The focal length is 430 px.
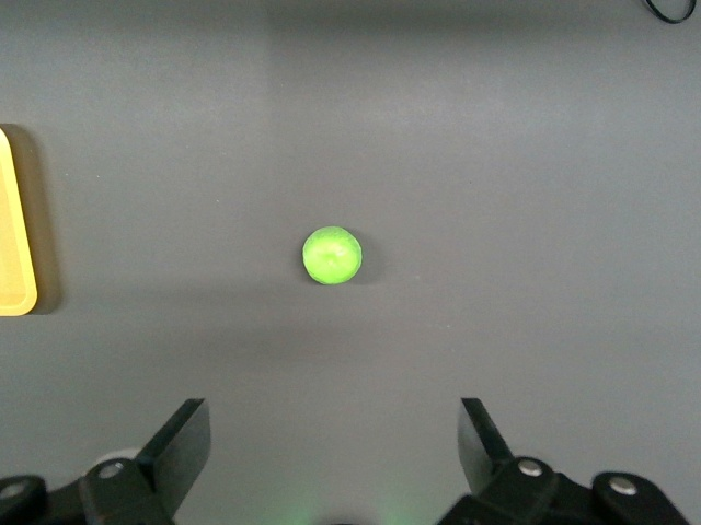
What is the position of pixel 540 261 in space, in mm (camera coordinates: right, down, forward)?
(256, -3, 578)

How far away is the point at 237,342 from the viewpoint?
23.74 inches

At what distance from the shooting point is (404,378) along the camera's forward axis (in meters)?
0.616

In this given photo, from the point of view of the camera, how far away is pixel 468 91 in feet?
1.744

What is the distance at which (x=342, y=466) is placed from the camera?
2.125ft

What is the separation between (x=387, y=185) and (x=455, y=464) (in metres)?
0.436

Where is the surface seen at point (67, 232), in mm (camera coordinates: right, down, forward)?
(-387, -43, 569)

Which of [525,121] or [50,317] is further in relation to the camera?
[50,317]

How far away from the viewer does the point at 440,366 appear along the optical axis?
0.611 meters

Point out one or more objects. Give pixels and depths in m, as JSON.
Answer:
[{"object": "apple", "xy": [331, 254], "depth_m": 0.510}]

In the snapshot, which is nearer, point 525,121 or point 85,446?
point 525,121

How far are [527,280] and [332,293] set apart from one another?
27.0 centimetres

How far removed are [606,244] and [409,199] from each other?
0.277 m

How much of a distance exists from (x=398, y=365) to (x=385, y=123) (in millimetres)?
336

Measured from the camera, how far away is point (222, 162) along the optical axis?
550 mm

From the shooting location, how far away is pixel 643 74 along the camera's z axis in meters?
0.527

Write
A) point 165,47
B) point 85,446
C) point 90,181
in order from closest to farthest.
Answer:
point 165,47
point 90,181
point 85,446

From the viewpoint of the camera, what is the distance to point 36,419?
62.8cm
